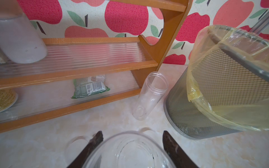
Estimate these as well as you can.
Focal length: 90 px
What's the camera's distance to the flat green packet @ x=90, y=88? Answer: 319 millimeters.
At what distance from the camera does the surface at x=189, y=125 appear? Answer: 288 millimeters.
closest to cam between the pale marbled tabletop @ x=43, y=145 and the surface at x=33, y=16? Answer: The pale marbled tabletop @ x=43, y=145.
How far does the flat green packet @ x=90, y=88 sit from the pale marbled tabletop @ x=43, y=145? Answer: 173 millimeters.
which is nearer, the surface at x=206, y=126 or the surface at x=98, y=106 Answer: The surface at x=206, y=126.
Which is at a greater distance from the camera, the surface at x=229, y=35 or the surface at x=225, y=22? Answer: The surface at x=225, y=22.
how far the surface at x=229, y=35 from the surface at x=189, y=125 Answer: 264 millimeters.
